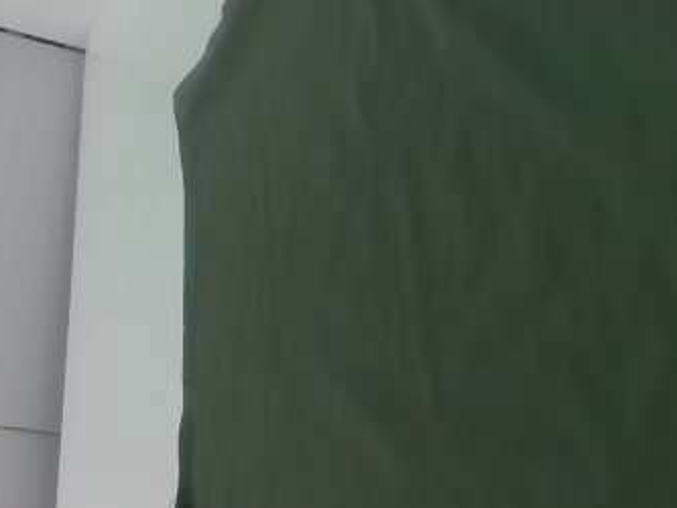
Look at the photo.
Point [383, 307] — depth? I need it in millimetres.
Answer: 443
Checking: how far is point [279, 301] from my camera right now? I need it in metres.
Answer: 0.551
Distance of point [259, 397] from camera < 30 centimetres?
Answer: no
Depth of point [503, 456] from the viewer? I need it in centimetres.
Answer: 34.7
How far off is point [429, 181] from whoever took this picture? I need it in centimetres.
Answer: 42.5
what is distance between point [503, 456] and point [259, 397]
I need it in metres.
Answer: 0.219
